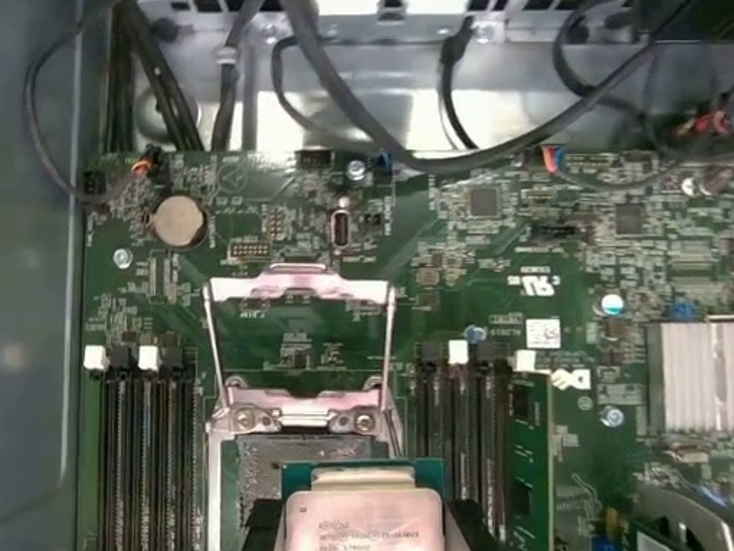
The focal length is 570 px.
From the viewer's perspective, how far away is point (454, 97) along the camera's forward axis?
0.254 metres

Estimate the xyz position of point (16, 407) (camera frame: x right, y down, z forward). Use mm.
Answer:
(-116, 44, 180)

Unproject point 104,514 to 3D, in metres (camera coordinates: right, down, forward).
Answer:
(-0.102, 0.093, 0.212)

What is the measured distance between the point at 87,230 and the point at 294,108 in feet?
0.333

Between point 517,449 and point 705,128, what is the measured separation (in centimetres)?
14.8

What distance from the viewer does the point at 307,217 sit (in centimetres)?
23.1

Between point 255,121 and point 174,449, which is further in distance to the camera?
point 255,121

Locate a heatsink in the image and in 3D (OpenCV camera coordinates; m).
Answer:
[720,374], at (0.132, 0.037, 0.218)

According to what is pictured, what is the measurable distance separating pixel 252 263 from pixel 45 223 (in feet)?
0.254

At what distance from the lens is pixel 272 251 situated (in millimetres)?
229

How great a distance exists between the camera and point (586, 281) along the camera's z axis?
0.764ft

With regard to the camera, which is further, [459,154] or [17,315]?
[459,154]

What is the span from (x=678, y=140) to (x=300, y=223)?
0.156m

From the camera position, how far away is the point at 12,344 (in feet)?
0.585

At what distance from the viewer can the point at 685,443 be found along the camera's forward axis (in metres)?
0.226

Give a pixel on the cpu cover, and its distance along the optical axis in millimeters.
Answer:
(298, 282), 221 millimeters

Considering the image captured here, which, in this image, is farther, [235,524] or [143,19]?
[143,19]

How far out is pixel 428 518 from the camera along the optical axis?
151 mm

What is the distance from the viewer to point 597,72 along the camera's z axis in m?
0.258
